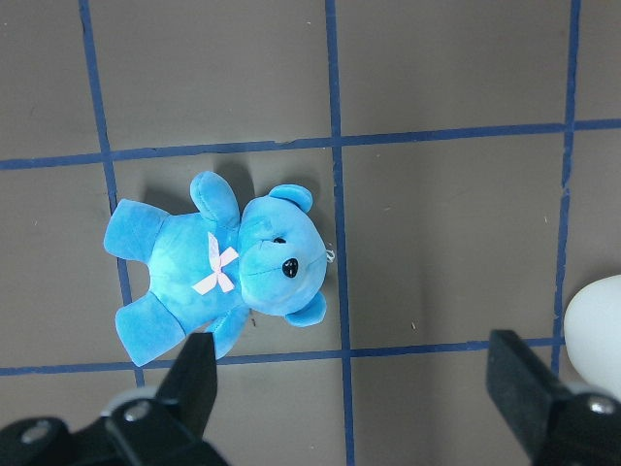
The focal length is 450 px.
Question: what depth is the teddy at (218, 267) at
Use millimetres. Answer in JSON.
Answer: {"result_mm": 415}

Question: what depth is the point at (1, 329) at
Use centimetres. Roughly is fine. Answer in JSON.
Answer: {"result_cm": 49}

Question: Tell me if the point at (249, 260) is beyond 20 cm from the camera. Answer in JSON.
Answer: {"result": true}

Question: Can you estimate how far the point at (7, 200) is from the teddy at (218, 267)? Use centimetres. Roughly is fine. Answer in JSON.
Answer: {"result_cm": 25}

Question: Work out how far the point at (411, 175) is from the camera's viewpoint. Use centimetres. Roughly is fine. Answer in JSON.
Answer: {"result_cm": 47}

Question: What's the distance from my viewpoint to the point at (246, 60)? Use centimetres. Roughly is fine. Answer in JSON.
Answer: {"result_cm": 45}

